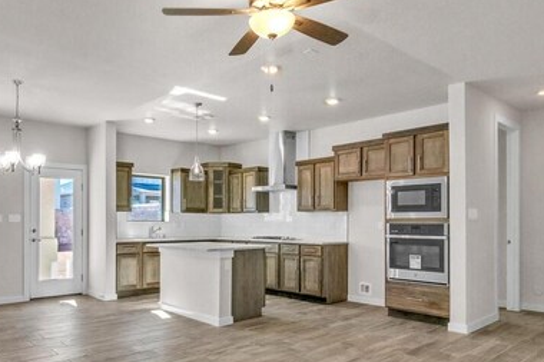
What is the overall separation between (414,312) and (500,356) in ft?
5.02

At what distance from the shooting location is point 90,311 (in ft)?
19.6

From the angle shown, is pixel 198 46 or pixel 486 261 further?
pixel 486 261

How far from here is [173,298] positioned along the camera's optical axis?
606 centimetres

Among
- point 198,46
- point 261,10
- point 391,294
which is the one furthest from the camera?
point 391,294

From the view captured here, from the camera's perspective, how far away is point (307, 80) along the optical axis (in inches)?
204

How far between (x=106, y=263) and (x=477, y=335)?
5.24 meters

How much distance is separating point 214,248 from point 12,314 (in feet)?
9.69

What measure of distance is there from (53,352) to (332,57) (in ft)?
12.9

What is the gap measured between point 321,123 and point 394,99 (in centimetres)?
165

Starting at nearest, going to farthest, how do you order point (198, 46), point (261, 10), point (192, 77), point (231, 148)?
point (261, 10) < point (198, 46) < point (192, 77) < point (231, 148)

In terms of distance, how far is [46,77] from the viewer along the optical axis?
483cm

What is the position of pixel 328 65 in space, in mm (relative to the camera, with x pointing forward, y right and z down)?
(4651, 550, -1155)

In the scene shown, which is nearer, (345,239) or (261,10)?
(261,10)

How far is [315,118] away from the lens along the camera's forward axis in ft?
23.2

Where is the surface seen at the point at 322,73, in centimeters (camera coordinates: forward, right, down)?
(492, 52, -113)

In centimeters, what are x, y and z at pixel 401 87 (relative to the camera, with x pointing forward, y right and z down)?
(554, 151, -109)

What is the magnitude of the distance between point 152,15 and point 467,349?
4.20 meters

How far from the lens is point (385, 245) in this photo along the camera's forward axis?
20.1ft

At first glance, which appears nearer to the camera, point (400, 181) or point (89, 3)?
point (89, 3)

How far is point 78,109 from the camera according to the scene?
6.22 m

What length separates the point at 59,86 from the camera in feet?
16.9

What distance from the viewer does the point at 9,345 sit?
13.9 ft
